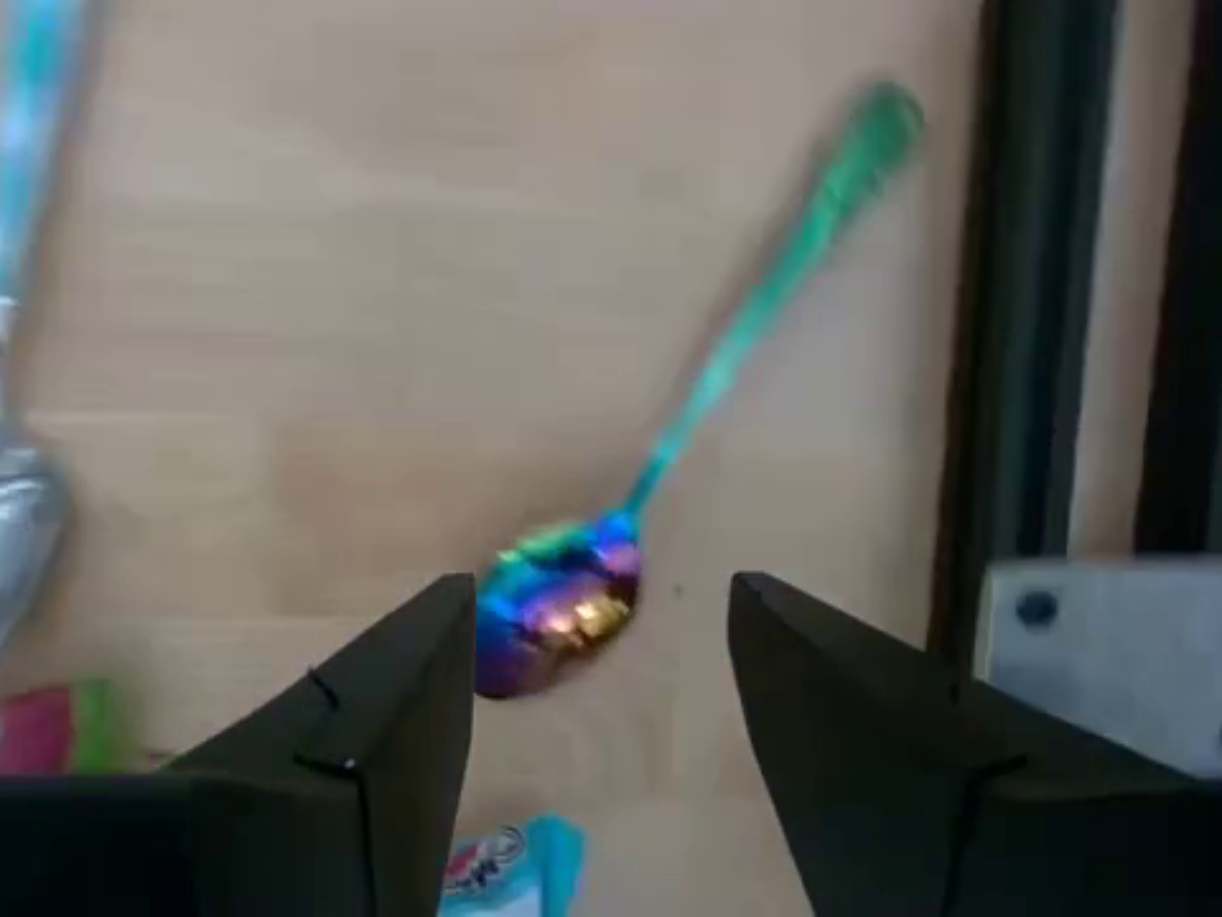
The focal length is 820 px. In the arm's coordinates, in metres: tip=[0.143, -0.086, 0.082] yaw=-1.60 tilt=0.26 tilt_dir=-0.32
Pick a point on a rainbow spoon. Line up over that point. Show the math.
Rainbow spoon: at (579, 592)
Where the gripper would land: (537, 498)
Gap right in the image ≈ 0.010 m
Gap up in the image ≈ -0.023 m
Image right, in the arm's axes = (cos(yaw), sin(yaw)) = (cos(-1.60), sin(-1.60)) = (-0.029, -1.000)
Image up, in the arm's axes = (-sin(yaw), cos(yaw)) = (1.000, -0.029)
Move = gap right × image right + gap up × image up = 0.010 × (-0.029, -1.000) + (-0.023) × (1.000, -0.029) = (-0.023, -0.009) m
Target = tip + move = (0.143, -0.086) + (-0.023, -0.009) = (0.120, -0.095) m
Length of the move = √((-0.023)² + (-0.009)²) = 0.025 m
Already lined up (within 0.02 m)? 0.025 ≥ 0.02, so no
